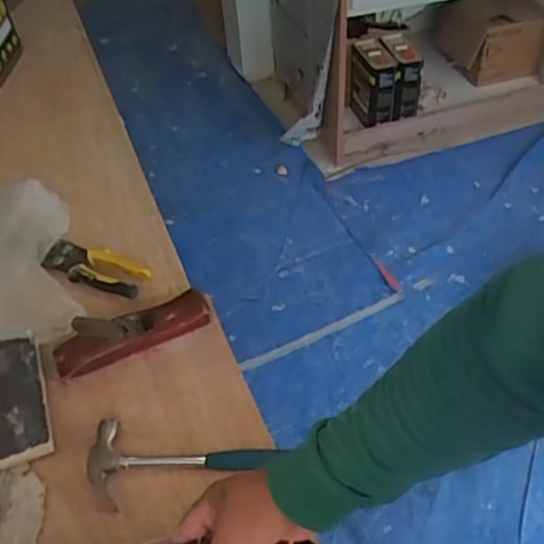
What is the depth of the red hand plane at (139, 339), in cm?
83.0
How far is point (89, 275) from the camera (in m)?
0.897
